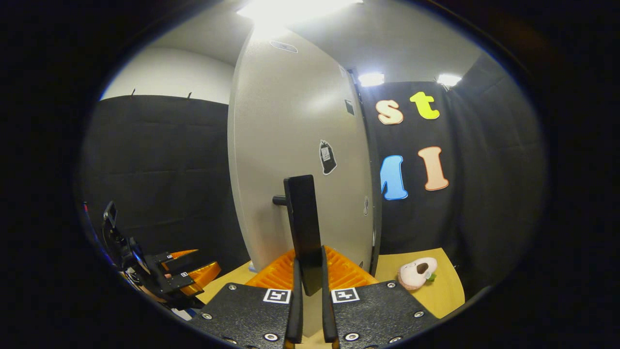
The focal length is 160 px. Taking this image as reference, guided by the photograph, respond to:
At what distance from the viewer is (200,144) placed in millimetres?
732

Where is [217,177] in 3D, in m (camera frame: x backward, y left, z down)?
(-0.829, 0.573, -0.003)

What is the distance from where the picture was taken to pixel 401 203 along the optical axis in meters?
0.81

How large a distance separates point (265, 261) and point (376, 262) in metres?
0.47

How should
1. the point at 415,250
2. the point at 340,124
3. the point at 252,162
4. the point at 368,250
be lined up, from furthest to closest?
the point at 415,250 > the point at 368,250 > the point at 340,124 > the point at 252,162

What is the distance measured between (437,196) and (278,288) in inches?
39.56

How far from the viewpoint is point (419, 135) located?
781mm

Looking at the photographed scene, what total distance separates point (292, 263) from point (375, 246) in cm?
40.2

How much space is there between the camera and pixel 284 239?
0.457ft

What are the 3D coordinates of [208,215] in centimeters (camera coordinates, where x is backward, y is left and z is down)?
(-76.0, 61.7, 25.5)

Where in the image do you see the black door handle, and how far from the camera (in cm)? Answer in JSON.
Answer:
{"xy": [302, 228], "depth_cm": 11.7}

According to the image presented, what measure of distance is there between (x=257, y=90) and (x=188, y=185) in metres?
0.85

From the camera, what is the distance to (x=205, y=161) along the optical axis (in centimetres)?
76.1

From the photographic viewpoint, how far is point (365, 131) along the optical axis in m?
0.39

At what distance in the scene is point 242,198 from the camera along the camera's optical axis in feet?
0.37

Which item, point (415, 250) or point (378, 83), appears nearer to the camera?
point (415, 250)

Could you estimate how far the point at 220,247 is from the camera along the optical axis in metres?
0.78

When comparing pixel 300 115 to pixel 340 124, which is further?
pixel 340 124
